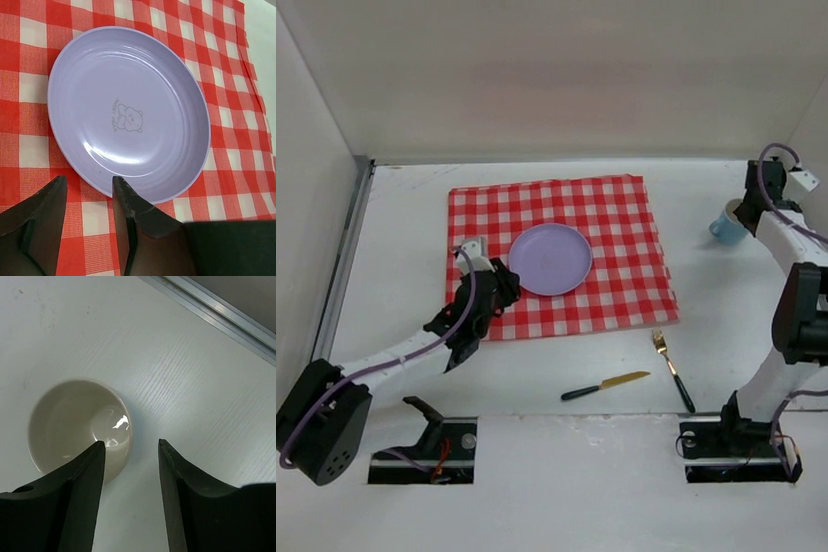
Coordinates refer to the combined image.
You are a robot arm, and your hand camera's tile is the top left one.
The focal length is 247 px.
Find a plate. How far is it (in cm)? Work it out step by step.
Position in the image: (129, 113)
Edge pixels: (86, 32), (170, 199)
Size in the image = √((170 - 86)² + (199 - 32)²) = 187 px
True size ≈ 19.3 cm
Distance = focal length · true size / size in the image = 247 · 19.3 / 187 = 25.5 cm
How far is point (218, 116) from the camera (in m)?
0.354
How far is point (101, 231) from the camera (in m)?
0.237
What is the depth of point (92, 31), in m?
0.257
